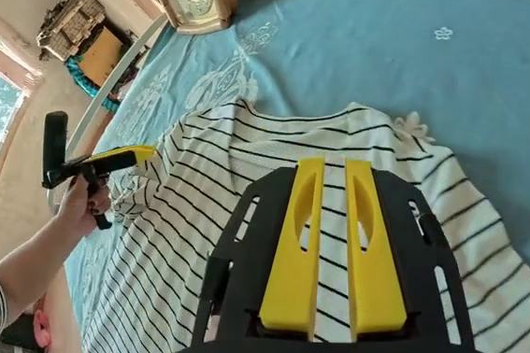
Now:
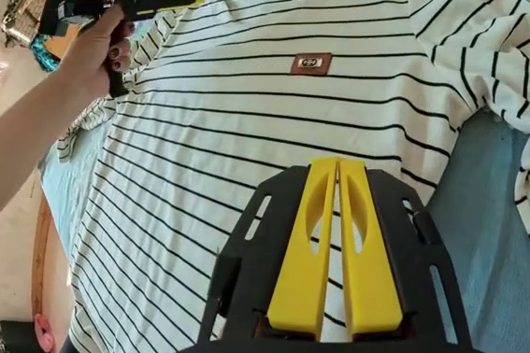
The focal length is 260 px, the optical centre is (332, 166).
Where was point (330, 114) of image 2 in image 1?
out of view
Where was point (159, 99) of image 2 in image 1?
[162, 248]
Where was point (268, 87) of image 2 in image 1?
hidden
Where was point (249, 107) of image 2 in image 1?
hidden
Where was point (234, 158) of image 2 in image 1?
out of view
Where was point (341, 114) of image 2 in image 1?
out of view
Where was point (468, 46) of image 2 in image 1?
out of view
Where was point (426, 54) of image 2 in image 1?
out of view
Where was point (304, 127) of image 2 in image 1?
out of view
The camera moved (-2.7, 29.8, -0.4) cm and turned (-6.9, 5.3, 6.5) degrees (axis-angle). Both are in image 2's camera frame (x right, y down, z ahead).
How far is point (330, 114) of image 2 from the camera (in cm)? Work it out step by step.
In image 1: out of view, so can't triangulate
Estimated depth ≈ 30.0 cm
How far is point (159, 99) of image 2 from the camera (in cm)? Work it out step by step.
In image 1: (162, 248)
Lens distortion: too large to triangulate
Estimated depth ≈ 45.6 cm
